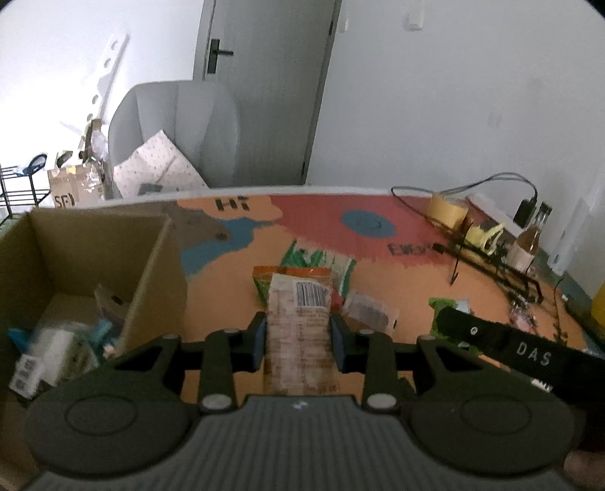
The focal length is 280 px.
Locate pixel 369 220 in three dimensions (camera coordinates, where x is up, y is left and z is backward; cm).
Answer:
(5.4, -11.9, -45.9)

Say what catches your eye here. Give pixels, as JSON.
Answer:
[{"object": "table", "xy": [397, 301]}]

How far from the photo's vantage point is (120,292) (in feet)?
0.720

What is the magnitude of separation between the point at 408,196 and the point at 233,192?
0.385 m

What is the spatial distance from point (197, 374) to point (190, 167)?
0.825 m

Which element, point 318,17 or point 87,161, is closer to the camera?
point 87,161

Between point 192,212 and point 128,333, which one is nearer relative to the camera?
point 128,333

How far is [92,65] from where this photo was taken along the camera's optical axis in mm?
1031

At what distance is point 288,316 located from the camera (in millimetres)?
142

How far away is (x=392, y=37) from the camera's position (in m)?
1.006

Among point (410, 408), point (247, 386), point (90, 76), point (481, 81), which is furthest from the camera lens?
point (90, 76)

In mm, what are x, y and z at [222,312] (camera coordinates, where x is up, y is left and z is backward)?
(-57, 73, -258)

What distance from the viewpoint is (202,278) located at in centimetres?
28.7

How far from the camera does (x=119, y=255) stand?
19.8 centimetres

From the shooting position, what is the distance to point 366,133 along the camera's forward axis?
4.426 ft

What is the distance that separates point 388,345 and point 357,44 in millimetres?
1735

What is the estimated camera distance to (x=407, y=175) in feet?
3.653

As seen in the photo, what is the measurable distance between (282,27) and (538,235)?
179.6 cm
